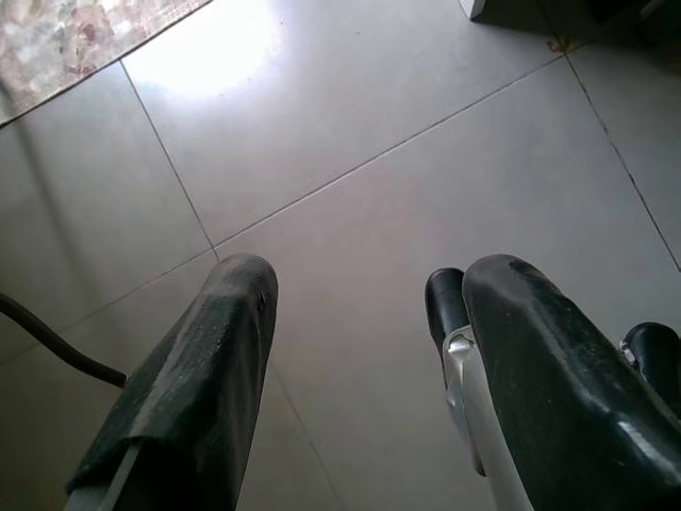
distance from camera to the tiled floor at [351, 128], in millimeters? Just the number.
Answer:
650
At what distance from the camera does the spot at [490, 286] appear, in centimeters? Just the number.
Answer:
8.5
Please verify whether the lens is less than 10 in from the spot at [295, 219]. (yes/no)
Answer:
No
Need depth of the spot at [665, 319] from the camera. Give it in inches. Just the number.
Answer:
23.2
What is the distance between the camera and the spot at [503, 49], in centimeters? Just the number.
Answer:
61.4
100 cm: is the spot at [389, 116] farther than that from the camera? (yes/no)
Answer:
No
